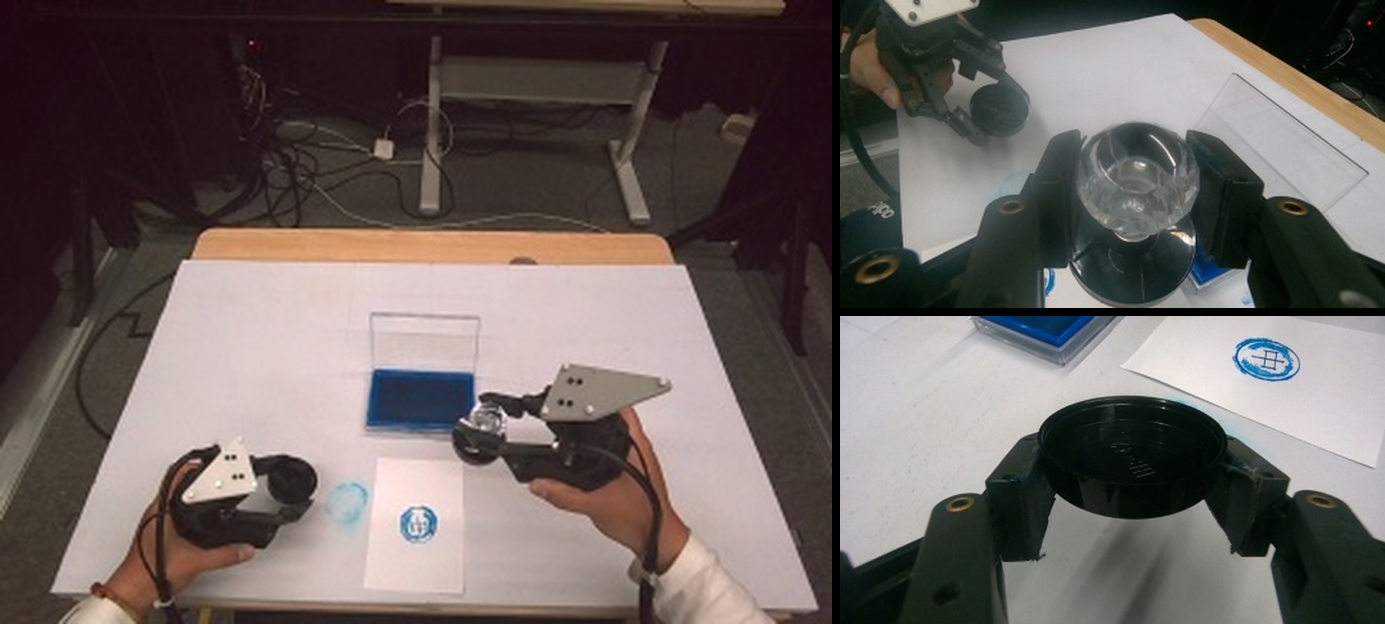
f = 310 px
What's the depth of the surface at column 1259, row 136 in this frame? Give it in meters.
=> 0.28 m
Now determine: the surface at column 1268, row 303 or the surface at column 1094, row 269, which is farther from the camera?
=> the surface at column 1094, row 269
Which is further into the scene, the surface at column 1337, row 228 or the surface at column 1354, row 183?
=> the surface at column 1337, row 228
